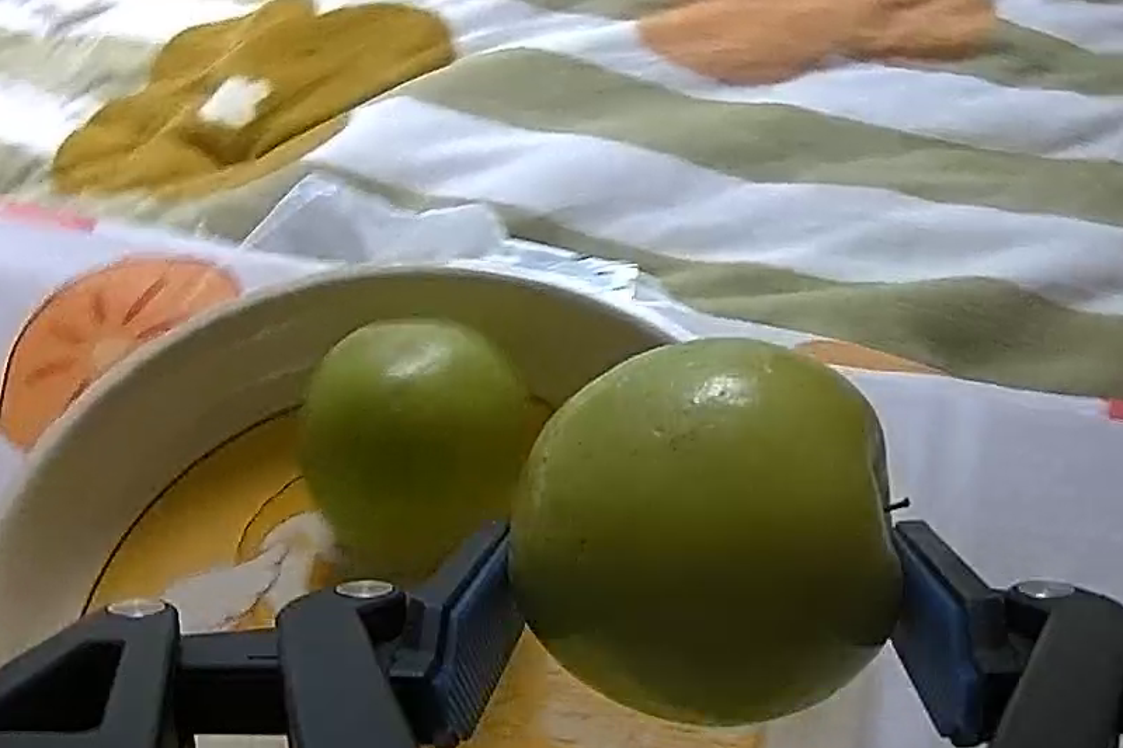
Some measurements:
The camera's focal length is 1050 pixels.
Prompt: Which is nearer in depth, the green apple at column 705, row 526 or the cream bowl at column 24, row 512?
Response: the green apple

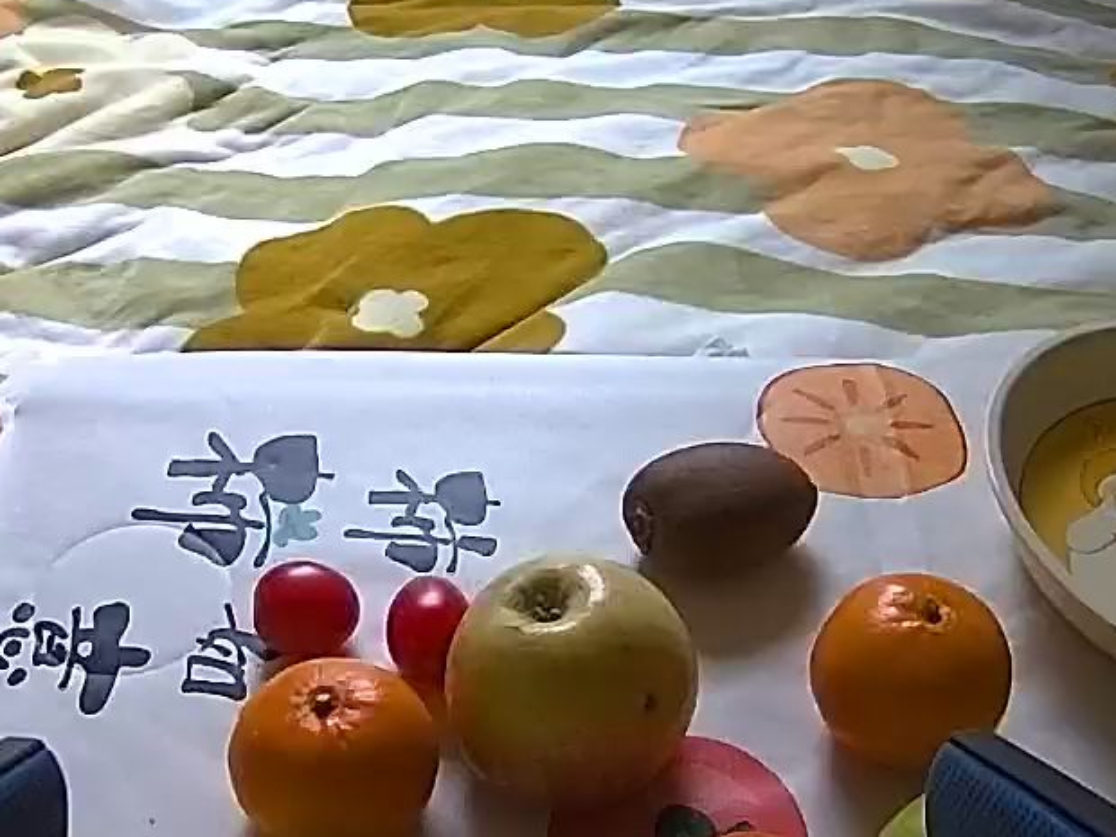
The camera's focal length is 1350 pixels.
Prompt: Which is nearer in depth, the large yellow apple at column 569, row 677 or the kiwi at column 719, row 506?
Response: the large yellow apple

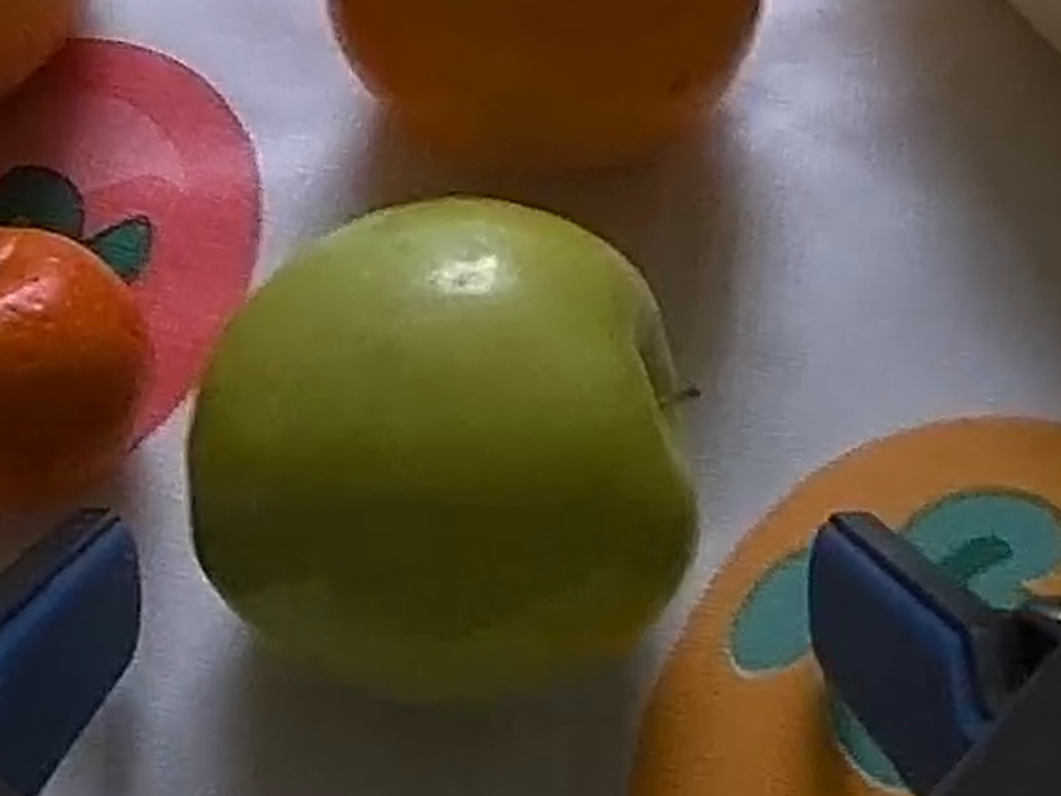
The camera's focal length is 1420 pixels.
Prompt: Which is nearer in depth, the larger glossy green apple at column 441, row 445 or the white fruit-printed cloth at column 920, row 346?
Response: the larger glossy green apple

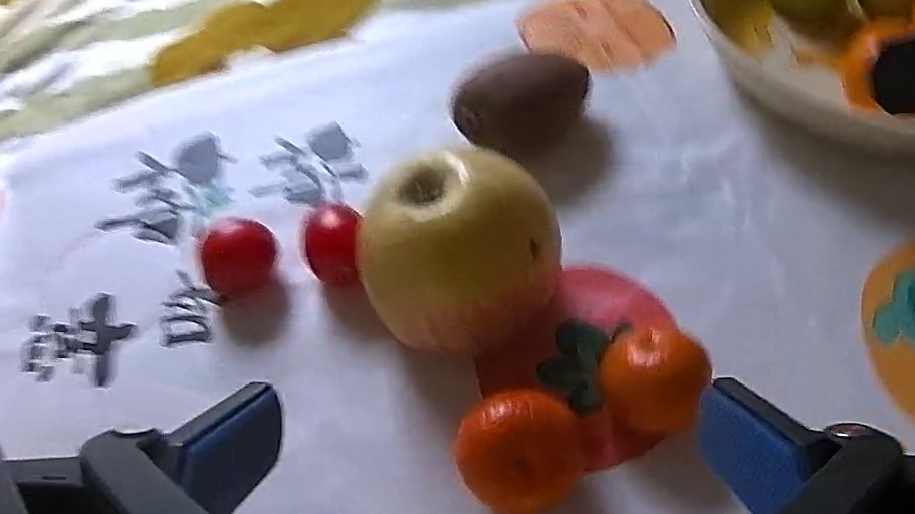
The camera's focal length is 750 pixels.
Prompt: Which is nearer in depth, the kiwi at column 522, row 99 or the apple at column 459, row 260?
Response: the apple

